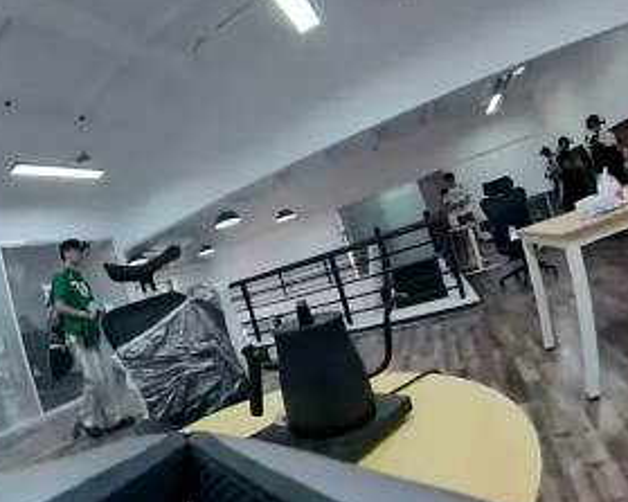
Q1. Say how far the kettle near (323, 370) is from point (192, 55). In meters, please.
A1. 4.15

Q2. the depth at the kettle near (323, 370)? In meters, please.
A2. 0.46

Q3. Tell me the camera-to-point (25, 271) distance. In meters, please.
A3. 3.28

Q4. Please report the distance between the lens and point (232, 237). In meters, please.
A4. 6.32

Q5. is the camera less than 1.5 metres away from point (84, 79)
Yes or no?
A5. no

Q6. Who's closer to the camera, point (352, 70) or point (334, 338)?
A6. point (334, 338)

